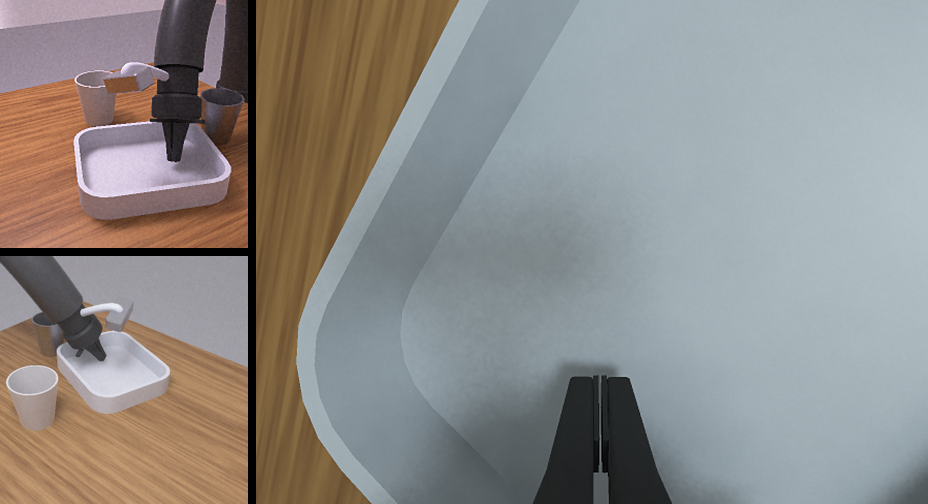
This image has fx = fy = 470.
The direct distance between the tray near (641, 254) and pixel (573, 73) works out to 5.9 centimeters.
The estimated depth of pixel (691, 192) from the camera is 13.4 centimeters.
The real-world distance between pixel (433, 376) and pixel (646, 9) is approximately 14.1 centimeters.
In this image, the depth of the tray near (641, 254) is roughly 14.1 centimeters.
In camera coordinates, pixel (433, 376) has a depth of 17.0 centimeters.
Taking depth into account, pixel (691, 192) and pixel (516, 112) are 6.2 centimeters apart.
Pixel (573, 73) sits 14.3 centimeters from the camera.
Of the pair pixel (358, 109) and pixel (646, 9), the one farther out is pixel (358, 109).
